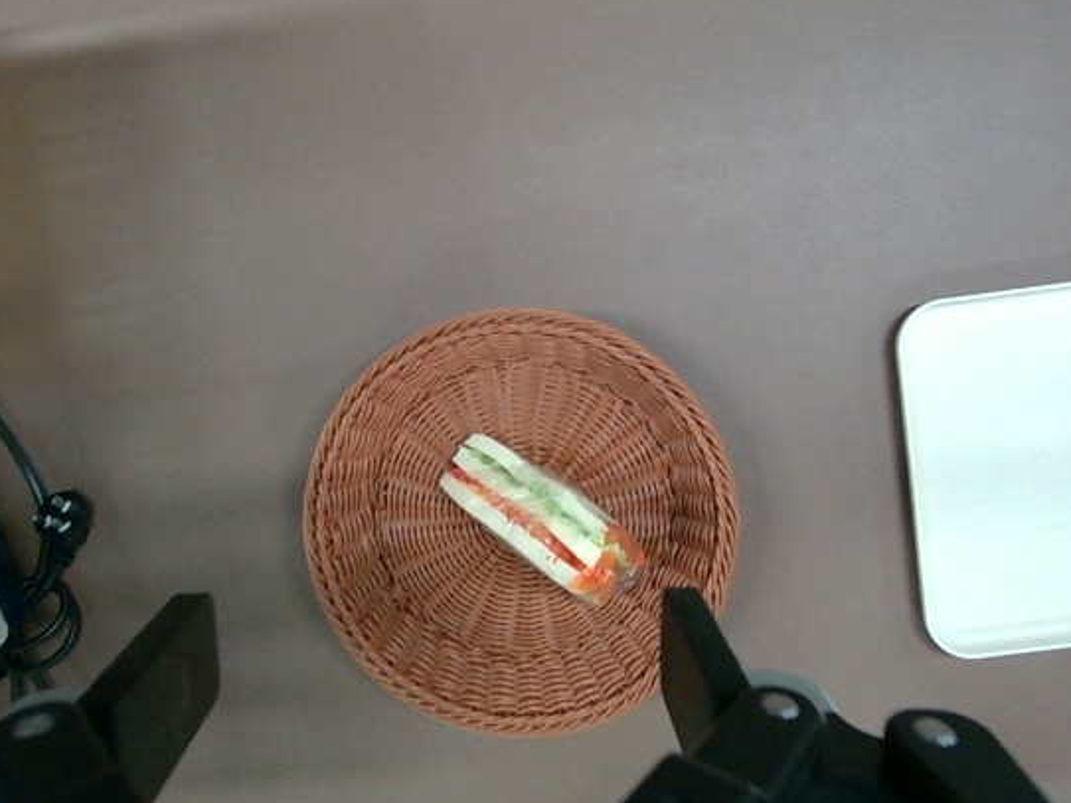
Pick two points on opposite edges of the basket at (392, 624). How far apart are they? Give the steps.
Real span ≈ 28.9 cm
Opposite edges: (385, 685), (651, 356)
Span in the image = sqrt((651 - 385)^2 + (685 - 356)^2) = 423 px
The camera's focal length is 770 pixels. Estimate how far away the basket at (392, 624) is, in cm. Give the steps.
Distance from the camera = focal length * real span / span in the image = 770 * 28.9 / 423 = 52.6 cm
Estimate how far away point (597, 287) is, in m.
0.56
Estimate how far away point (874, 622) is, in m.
0.57
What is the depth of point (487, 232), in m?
0.56
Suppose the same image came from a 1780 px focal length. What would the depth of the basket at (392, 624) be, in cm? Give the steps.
Distance from the camera = focal length * real span / span in the image = 1780 * 28.9 / 423 = 121.6 cm
